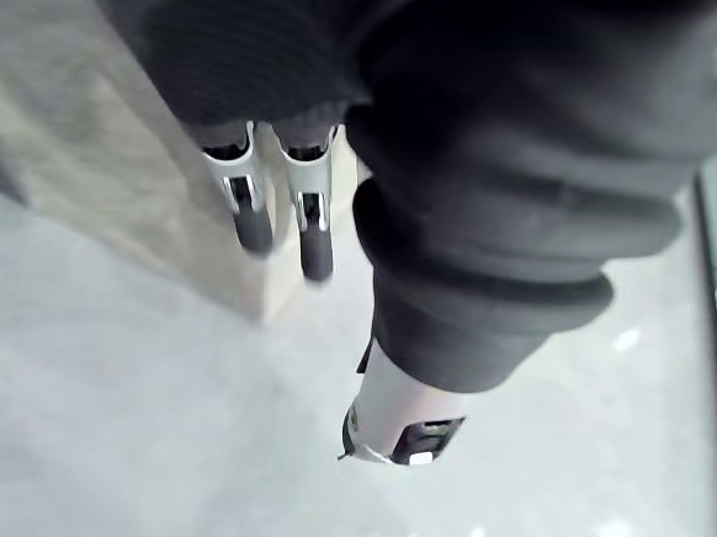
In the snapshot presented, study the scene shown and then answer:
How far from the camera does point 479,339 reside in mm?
67

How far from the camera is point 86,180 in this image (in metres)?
0.169

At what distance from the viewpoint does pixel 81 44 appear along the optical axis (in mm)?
119

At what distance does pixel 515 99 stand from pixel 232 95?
0.195 ft

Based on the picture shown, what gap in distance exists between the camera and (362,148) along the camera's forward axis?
0.062 m

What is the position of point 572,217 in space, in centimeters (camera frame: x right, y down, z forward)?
(3.0, -0.7, 5.3)

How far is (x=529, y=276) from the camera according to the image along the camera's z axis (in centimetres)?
6.1

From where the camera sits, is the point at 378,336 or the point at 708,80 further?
the point at 378,336

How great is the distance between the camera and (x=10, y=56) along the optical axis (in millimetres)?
126

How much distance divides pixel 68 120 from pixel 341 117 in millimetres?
126

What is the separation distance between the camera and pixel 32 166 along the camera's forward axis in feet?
0.557

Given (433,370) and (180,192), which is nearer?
(433,370)

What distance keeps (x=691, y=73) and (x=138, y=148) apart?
162 mm

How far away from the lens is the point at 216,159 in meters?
0.112

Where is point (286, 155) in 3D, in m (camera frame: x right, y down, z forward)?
(-0.022, -0.035, 0.118)

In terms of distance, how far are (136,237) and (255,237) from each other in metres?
0.087

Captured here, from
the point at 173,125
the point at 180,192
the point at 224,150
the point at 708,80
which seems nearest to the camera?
the point at 708,80

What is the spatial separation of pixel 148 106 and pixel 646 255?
0.484 ft

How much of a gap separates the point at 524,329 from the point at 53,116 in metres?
0.179

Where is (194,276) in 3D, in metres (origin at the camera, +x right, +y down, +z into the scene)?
(-0.081, 0.004, 0.185)

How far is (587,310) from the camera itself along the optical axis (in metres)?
0.061

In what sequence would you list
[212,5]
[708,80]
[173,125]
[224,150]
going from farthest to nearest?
[173,125] → [224,150] → [212,5] → [708,80]

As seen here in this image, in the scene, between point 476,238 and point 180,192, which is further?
point 180,192
